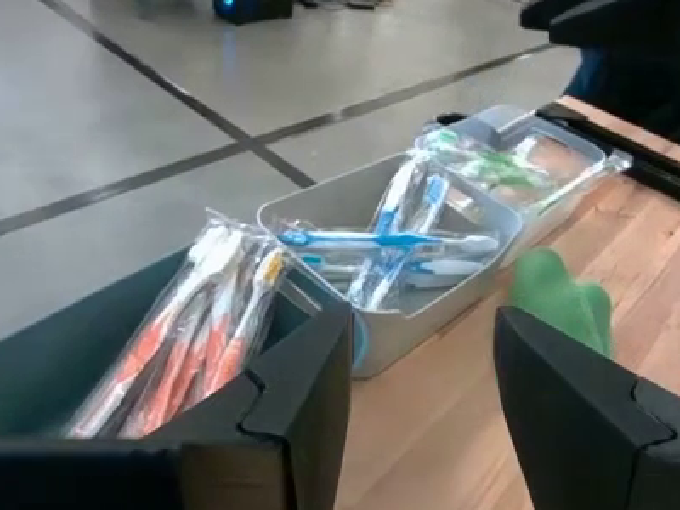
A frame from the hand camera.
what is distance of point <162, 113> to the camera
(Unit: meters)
approximately 2.468 meters

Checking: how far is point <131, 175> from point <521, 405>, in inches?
approximately 84.7 inches

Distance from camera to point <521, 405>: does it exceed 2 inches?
yes

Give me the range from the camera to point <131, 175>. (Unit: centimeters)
approximately 206.5 centimeters

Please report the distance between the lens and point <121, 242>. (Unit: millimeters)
approximately 1779 millimeters

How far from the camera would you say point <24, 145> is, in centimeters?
approximately 212.6 centimeters

